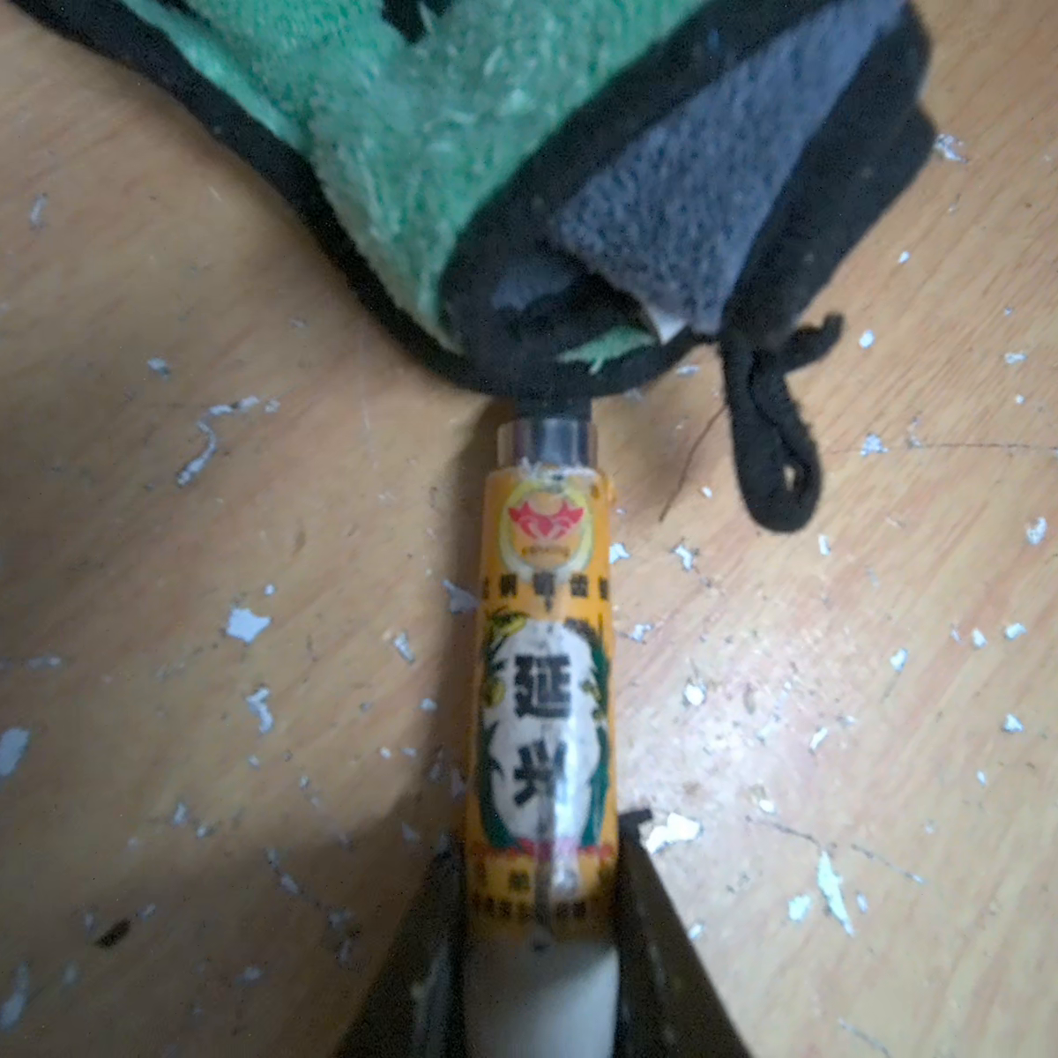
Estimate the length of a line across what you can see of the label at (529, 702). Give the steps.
Physical span ≈ 1.9 cm
Endpoints: (475, 702), (610, 702)
Apparent span = 610 − 475 = 135 px
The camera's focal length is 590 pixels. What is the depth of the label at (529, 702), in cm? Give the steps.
Depth = focal length × physical span ÷ apparent span = 590 × 1.9 ÷ 135 = 8.3 cm
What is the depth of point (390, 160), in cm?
7.9
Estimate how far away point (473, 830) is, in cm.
8.3
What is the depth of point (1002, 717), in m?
0.12
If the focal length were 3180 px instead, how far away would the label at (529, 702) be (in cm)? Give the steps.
Depth = focal length × physical span ÷ apparent span = 3180 × 1.9 ÷ 135 = 44.8 cm
